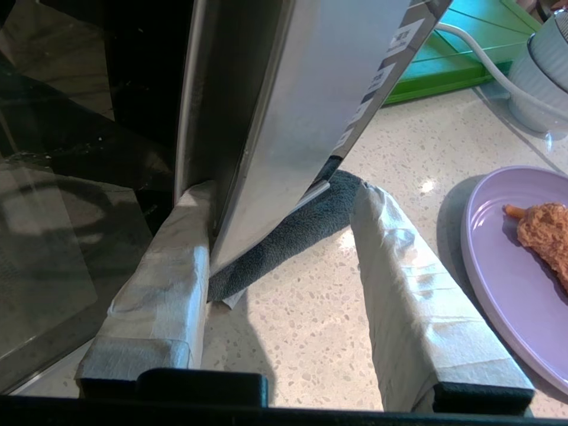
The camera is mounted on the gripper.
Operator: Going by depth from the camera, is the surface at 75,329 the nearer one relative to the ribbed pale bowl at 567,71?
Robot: Yep
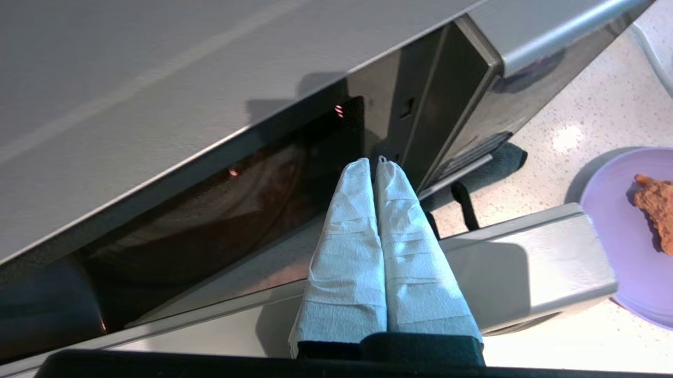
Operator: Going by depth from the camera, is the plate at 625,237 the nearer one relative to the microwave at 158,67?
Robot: Nope
